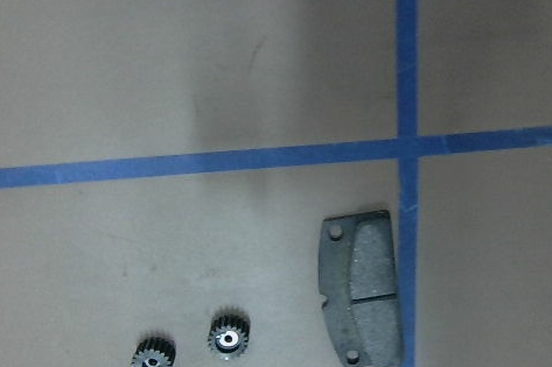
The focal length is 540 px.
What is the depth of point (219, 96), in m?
0.256
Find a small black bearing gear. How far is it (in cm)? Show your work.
Position in the image: (230, 327)
Edge pixels: (228, 312), (228, 359)
Size in pixels = 359 - 312 = 47 px
Physical size: about 2.5 cm
Depth = focal length * physical size / size in pixels = 540 * 2.5 / 47 = 28.7 cm
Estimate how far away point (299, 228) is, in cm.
27.9
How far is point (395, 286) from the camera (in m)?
0.282
